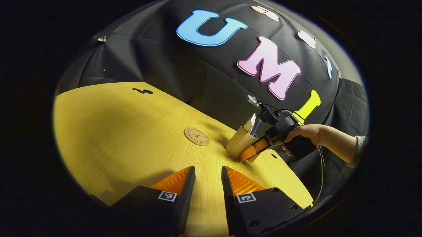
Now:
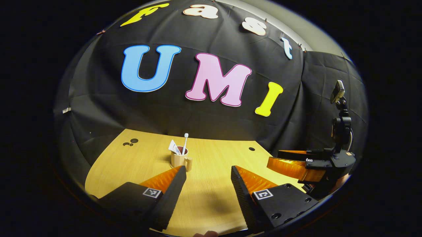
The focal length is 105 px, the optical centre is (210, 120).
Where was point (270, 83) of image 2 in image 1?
[312, 91]
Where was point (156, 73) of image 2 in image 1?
[216, 34]
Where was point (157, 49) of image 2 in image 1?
[226, 19]
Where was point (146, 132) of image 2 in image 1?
[166, 93]
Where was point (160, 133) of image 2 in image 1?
[182, 100]
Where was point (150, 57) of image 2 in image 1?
[216, 22]
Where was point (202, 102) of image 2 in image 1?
[251, 78]
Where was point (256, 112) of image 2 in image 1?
[293, 115]
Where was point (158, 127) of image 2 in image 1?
[185, 91]
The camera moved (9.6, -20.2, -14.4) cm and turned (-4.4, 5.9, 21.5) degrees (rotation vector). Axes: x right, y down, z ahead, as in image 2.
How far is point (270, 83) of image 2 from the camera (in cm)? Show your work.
In image 1: (312, 91)
Lens distortion: too large to triangulate
Depth by eye ≈ 62.4 cm
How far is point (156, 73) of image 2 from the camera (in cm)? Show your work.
In image 1: (216, 34)
Lens distortion: too large to triangulate
Depth by eye ≈ 44.9 cm
